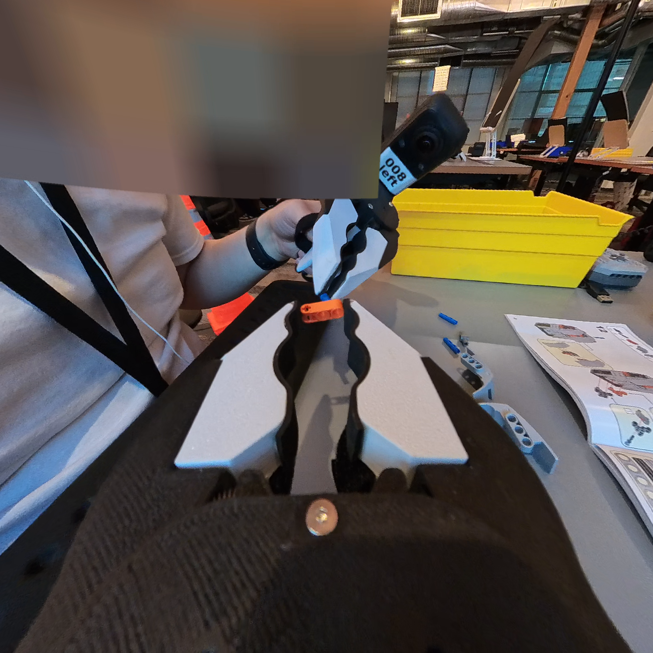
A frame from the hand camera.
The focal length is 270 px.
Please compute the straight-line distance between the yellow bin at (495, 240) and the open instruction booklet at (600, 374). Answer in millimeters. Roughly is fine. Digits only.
215

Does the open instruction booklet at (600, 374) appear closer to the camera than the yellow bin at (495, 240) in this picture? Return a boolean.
true

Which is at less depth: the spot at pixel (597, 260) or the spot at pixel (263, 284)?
spot at pixel (597, 260)

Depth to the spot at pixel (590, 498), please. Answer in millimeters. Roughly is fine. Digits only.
165

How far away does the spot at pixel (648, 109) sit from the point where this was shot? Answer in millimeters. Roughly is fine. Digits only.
4755

